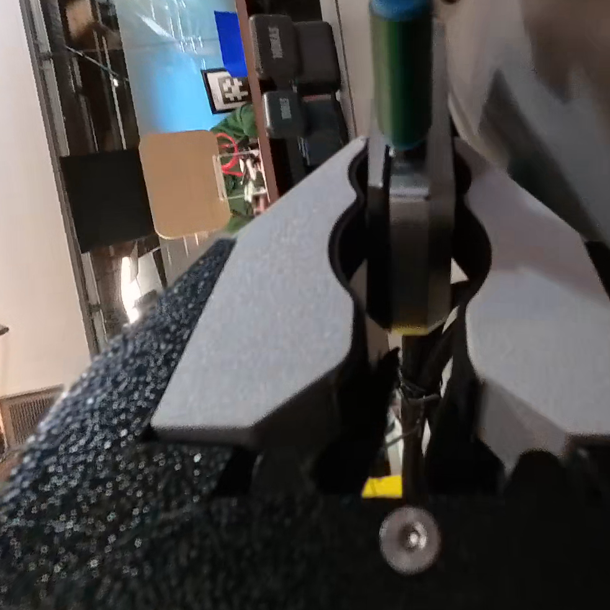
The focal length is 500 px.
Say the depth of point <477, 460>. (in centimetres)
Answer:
I'd say 11.1 cm.
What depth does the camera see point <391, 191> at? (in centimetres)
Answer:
Around 9.0 cm.
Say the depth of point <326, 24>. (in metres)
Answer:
Roughly 0.516 m.
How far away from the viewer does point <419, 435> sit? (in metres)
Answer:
I'd say 0.162 m.
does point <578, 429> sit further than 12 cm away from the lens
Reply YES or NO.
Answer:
NO
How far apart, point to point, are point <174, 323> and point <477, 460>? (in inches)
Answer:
It's about 2.7 in.
